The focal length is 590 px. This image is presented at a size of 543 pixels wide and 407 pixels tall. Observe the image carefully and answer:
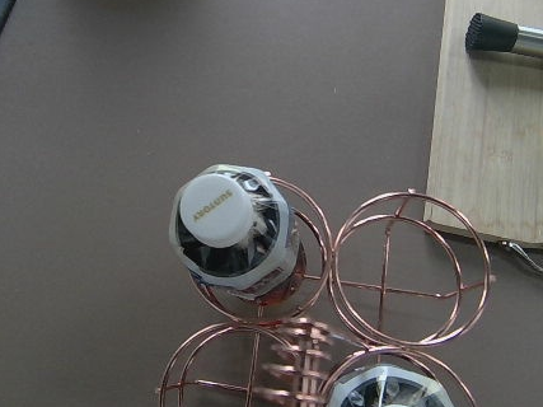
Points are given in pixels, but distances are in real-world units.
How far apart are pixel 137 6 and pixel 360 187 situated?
26.8 cm

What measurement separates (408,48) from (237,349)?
0.314 metres

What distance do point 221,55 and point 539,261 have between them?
1.053 ft

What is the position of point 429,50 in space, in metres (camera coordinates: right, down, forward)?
(0.146, -0.142, 0.558)

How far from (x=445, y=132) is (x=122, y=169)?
0.912 ft

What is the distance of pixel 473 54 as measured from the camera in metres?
0.550

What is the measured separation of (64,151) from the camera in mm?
492

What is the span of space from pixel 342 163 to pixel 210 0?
0.668 ft

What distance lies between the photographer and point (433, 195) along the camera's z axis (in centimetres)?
49.9

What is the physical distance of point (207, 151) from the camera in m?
0.505

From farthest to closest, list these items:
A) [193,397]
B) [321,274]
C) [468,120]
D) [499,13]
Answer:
1. [499,13]
2. [468,120]
3. [321,274]
4. [193,397]

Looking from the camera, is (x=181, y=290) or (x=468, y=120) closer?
(x=181, y=290)

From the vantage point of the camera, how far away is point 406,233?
0.498m

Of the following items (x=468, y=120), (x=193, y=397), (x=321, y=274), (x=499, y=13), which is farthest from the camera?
(x=499, y=13)

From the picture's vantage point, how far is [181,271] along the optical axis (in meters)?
0.469

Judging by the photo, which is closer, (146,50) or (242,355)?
(242,355)

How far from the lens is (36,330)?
0.444m

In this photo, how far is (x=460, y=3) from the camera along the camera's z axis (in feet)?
1.872

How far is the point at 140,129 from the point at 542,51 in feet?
1.173

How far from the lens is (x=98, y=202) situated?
0.481 m

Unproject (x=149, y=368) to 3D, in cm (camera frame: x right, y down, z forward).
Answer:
(-9.2, 12.4, 44.4)

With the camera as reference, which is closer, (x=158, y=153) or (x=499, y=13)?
(x=158, y=153)

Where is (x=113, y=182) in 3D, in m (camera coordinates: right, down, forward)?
(-0.132, -0.018, 0.488)
